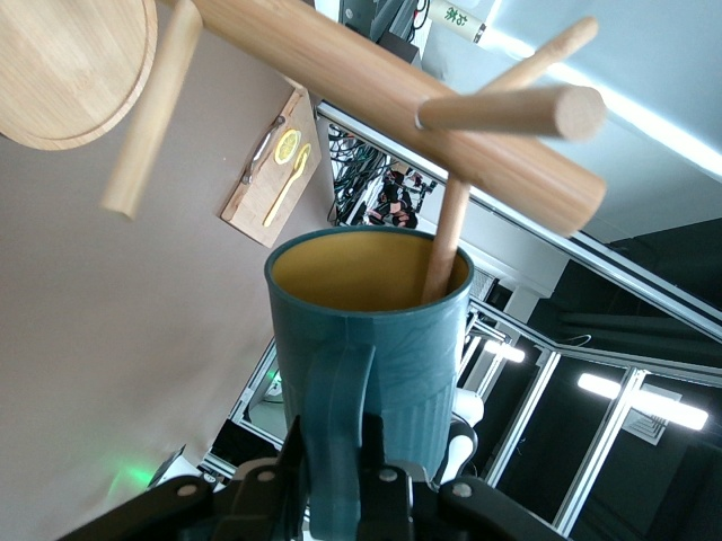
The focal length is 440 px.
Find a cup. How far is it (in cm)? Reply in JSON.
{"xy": [362, 349], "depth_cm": 13.1}
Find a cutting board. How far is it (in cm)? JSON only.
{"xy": [249, 205], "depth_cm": 69.8}
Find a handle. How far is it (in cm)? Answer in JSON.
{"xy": [153, 107], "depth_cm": 13.9}
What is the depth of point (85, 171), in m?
0.344
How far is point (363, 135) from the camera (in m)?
0.785
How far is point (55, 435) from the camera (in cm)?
52.0
